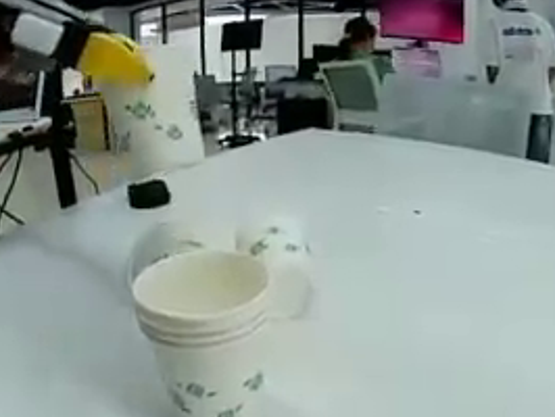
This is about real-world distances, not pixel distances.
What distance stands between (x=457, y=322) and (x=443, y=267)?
7.9 centimetres

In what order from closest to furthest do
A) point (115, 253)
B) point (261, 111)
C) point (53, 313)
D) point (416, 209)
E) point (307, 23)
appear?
1. point (53, 313)
2. point (115, 253)
3. point (416, 209)
4. point (261, 111)
5. point (307, 23)

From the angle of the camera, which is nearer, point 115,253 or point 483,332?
point 483,332

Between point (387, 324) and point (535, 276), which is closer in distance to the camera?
point (387, 324)

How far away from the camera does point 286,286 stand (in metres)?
0.34

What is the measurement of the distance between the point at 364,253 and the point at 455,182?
0.27 metres

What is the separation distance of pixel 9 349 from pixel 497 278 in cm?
41.7

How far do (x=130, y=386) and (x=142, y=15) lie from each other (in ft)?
18.75

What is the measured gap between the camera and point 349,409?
236mm

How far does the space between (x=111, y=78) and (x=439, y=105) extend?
1.22m

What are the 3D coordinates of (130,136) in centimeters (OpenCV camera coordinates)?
(-9.8, -4.9, 28.1)

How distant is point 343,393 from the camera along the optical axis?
0.816 feet

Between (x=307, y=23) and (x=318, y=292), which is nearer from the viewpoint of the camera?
(x=318, y=292)

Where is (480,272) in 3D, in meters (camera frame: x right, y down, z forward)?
(0.184, 0.055, 0.366)

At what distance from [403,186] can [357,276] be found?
0.786 ft

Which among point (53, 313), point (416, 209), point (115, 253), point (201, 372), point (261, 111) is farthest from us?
point (261, 111)

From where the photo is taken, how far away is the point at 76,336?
0.30 m

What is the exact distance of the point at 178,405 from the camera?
8.47 inches

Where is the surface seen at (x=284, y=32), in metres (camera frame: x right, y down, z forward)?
(0.079, -2.109, 4.960)

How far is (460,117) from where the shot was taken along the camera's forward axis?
1263 mm

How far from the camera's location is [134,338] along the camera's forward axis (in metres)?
0.30

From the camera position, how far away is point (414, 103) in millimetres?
1322

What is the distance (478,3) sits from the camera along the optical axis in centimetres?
413.9
